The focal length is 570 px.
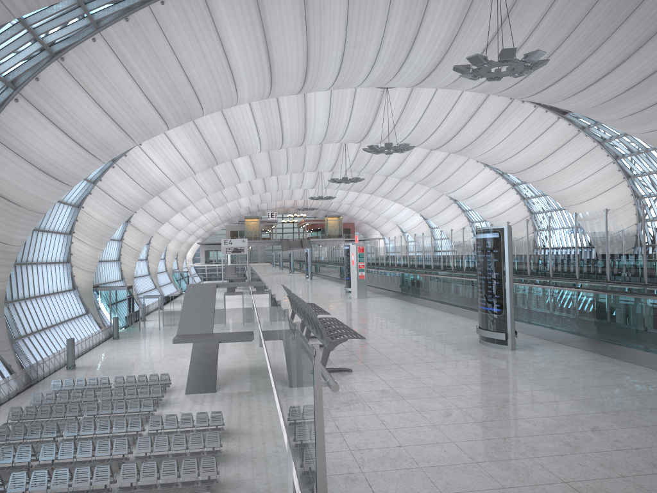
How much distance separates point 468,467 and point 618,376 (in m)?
3.57

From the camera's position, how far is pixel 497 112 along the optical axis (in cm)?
4692

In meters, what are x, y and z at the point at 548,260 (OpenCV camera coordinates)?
(4.78, 0.30, 12.39)

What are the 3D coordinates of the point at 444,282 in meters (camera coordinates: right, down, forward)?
(2.95, 0.92, 14.48)

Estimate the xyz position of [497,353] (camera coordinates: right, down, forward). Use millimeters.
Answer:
(2479, 1567, 8344)

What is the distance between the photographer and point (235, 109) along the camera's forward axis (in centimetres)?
4339

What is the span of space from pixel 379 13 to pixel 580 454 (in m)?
26.5

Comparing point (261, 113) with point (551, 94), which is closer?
point (551, 94)

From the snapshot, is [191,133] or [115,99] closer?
[115,99]

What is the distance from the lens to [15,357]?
30775 millimetres

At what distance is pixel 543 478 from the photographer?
3.77m

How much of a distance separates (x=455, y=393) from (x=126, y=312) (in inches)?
1970

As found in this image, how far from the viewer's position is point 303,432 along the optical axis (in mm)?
3435

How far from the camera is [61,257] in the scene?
43827 mm

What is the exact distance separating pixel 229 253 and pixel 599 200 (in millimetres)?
36305

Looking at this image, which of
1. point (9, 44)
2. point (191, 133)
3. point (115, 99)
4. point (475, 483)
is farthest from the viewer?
point (191, 133)

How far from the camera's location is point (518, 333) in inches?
403

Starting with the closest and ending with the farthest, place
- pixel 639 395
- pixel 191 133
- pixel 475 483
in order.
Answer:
pixel 475 483 → pixel 639 395 → pixel 191 133

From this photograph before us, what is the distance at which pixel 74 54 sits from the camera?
2439 centimetres

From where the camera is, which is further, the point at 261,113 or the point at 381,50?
the point at 261,113

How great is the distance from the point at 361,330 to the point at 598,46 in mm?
26534

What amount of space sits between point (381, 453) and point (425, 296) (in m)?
11.9

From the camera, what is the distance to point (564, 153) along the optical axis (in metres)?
49.8
